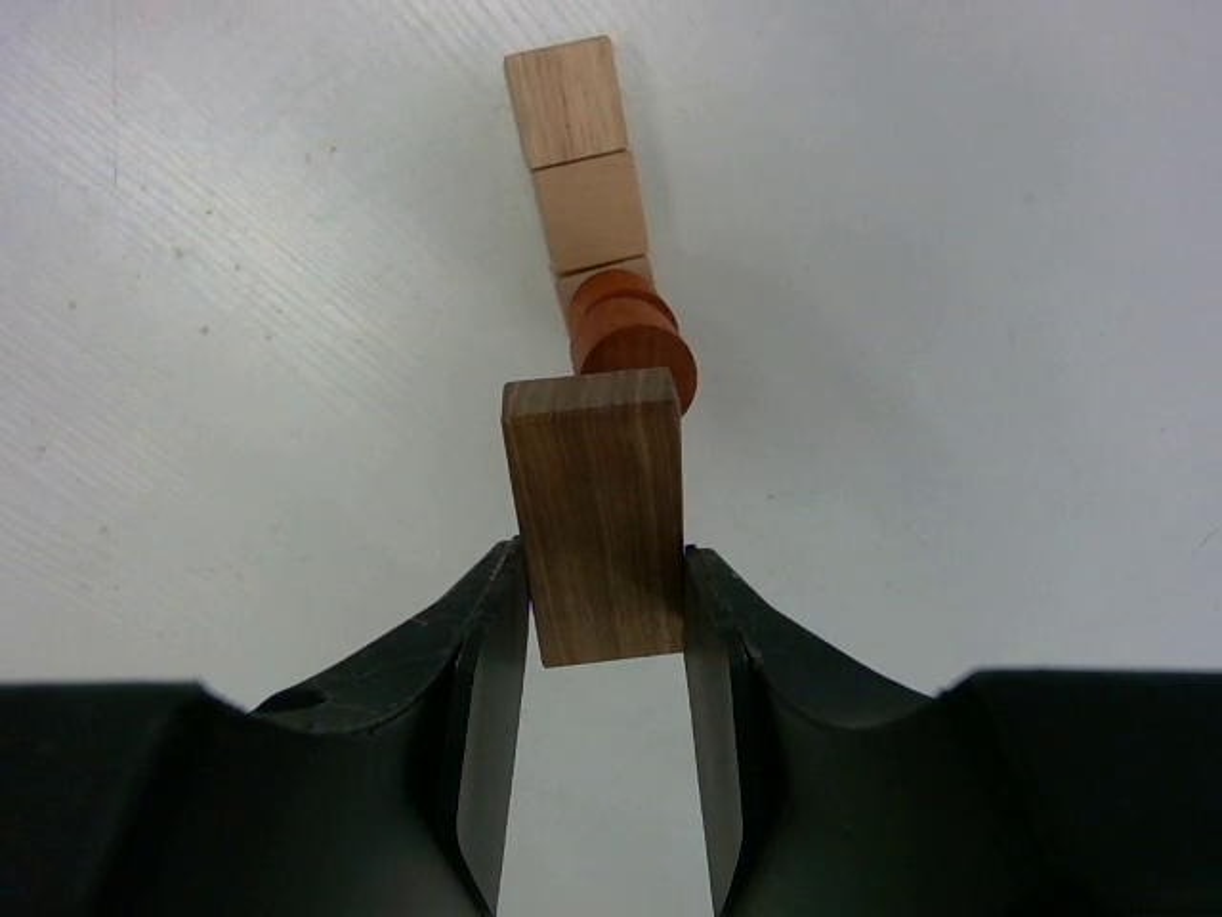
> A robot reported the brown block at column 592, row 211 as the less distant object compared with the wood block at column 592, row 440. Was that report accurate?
no
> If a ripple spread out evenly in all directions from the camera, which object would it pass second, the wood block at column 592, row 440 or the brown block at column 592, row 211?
the brown block
